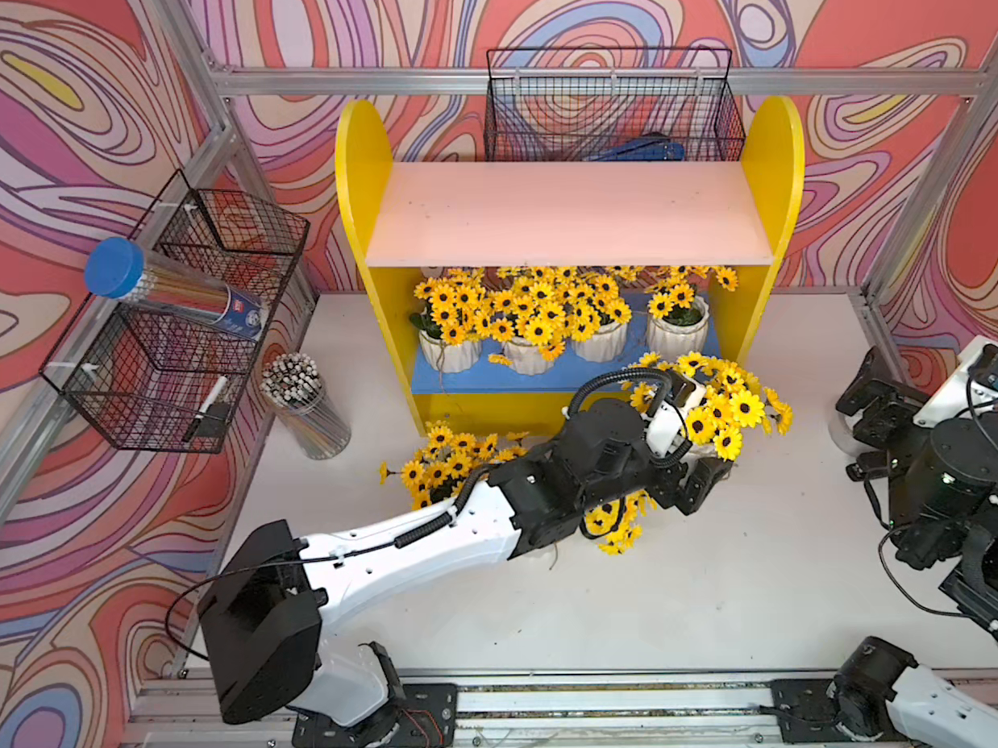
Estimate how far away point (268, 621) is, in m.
0.41
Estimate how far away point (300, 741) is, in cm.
72.5
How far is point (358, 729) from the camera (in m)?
0.63
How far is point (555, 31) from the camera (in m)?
0.89
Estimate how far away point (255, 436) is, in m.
1.05
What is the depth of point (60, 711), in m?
0.65
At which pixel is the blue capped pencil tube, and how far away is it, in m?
(118, 268), 0.634 m
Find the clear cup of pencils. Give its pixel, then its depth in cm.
(293, 385), 84.9 cm
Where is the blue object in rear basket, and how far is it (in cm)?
(654, 147), 90.4 cm
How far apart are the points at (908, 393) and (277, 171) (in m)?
1.01
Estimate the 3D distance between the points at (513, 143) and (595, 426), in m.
0.64
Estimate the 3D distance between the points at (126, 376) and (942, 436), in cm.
85.2
